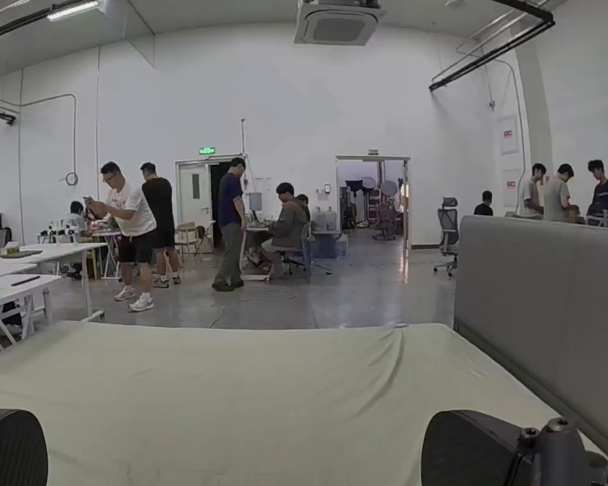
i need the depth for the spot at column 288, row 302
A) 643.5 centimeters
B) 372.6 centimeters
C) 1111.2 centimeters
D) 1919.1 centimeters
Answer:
B
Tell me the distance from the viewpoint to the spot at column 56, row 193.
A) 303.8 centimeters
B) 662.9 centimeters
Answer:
B
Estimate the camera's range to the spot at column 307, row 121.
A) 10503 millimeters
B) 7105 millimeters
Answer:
B
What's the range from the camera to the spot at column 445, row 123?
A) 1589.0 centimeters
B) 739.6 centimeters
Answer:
B
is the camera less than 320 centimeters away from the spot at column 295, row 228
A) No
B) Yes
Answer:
A
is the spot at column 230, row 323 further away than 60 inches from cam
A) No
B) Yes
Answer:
B
